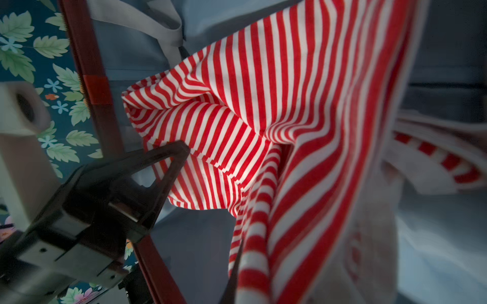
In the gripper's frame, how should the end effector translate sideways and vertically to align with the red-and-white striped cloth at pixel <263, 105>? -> 0.9 cm right, 5.7 cm up
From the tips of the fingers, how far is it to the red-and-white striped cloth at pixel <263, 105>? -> Around 8.5 cm
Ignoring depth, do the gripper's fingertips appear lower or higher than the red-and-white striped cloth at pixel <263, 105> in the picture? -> Lower
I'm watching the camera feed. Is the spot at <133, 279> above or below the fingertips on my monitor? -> Below
